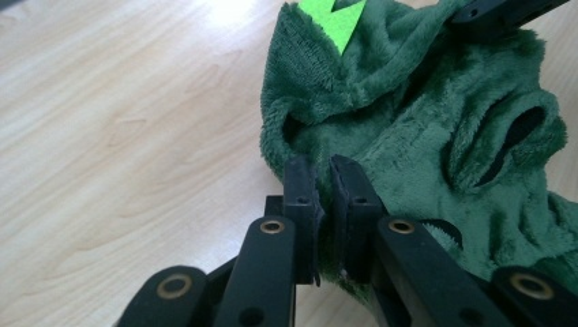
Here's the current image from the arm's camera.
(1) I'd like the distance from the camera to point (51,241).
Solution: About 18.8 cm.
(2) How much distance separates the camera from the green plush at pixel (409,130)?
Solution: About 12.4 cm.
(3) What is the depth value of point (461,184)?
Solution: About 13.4 cm.
(4) Measure how much further back point (141,154) is relative to point (372,70).
Solution: About 10.1 cm.
(5) If I'm looking through this camera, how far away is point (559,209)?
Solution: About 15.8 cm.
(6) Tell me the distance between the camera and point (93,251).
Solution: About 18.7 cm.
